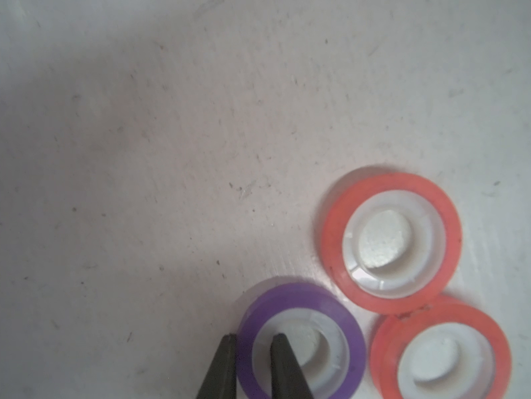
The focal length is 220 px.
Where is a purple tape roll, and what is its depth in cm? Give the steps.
Position in the image: (298, 297)
Edges: (237, 340), (364, 340)
Apparent size = 364 - 237 = 127 px
True size ~ 5.0 cm
Depth = focal length * true size / apparent size = 220 * 5.0 / 127 = 8.7 cm
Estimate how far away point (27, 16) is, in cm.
8.8
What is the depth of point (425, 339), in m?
0.090
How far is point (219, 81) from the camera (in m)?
0.089
